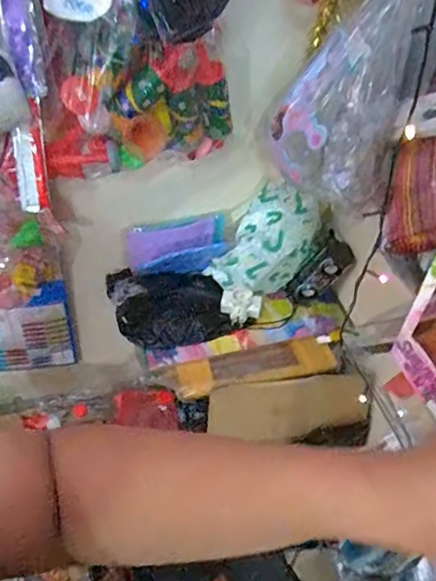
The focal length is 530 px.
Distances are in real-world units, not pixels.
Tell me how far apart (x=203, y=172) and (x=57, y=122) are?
41.7 centimetres

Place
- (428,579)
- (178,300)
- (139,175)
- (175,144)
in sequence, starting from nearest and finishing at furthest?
(428,579)
(175,144)
(139,175)
(178,300)

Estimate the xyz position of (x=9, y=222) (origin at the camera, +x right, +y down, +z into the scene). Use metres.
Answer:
(-0.441, -0.143, 1.078)

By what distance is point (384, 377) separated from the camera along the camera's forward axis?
672mm

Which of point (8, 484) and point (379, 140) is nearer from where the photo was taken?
point (8, 484)

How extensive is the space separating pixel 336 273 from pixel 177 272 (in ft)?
1.217

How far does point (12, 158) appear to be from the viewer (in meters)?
0.867

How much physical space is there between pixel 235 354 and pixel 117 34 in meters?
0.705

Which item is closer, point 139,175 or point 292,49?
point 292,49

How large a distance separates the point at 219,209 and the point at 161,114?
1.250ft

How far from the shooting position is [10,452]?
13.08 inches

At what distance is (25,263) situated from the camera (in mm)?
1105

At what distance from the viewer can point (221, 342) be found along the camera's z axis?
120.5 centimetres

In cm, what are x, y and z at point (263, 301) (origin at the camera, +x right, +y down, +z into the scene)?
(10.5, 2.5, 125.0)

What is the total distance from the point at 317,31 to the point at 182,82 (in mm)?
266

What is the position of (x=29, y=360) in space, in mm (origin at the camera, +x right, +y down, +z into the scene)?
(-545, 202, 1497)

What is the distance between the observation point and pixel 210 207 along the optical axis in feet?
4.058

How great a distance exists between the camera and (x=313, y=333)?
1256 millimetres

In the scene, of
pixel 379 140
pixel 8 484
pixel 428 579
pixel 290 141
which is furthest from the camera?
pixel 290 141

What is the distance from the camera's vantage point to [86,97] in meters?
0.817

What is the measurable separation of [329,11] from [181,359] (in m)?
0.747

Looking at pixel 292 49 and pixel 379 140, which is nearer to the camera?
pixel 379 140

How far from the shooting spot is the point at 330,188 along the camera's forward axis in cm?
85.4
